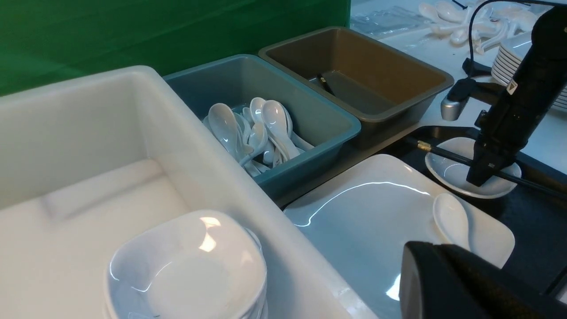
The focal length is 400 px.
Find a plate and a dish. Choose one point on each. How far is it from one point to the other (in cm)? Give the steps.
Plate: pixel (186, 271), depth ≈ 35.5 cm
Dish: pixel (449, 171), depth ≈ 61.6 cm
Difference in the image plane ≈ 35.1 cm
Depth difference = 61.6 − 35.5 = 26.1 cm
Distance = √(difference in the image plane² + depth difference²) = √(35.1² + 26.1²) = 43.7 cm
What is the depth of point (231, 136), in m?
0.61
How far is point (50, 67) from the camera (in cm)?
55.4
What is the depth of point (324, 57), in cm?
86.3
